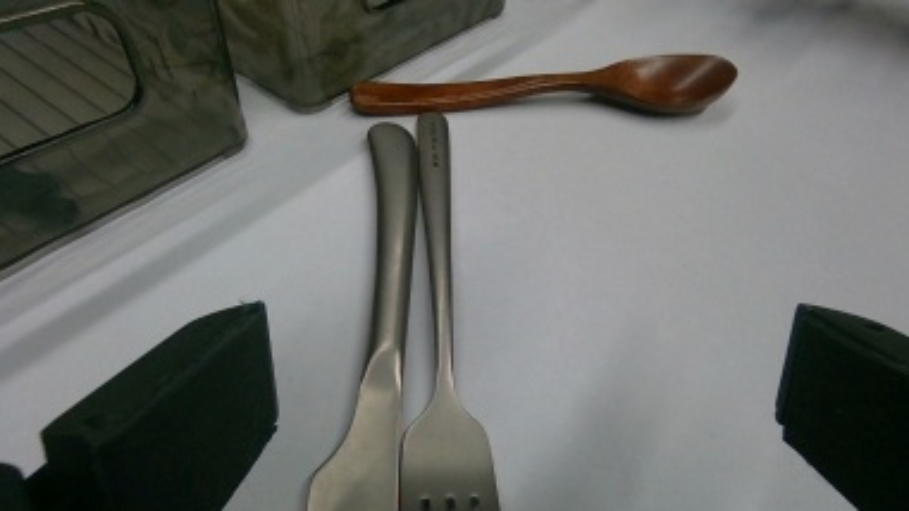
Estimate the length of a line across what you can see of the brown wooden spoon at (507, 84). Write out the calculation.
Physical size ≈ 17.3 cm
Opposite edges: (356, 84), (731, 84)
Size in pixels = 731 - 356 = 375 px
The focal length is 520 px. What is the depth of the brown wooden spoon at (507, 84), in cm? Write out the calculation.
Distance from the camera = focal length * physical size / size in pixels = 520 * 17.3 / 375 = 24.0 cm
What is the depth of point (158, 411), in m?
0.06
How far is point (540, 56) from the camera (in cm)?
27.0
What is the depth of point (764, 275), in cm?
19.1
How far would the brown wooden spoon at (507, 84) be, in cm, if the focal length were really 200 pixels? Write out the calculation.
Distance from the camera = focal length * physical size / size in pixels = 200 * 17.3 / 375 = 9.2 cm
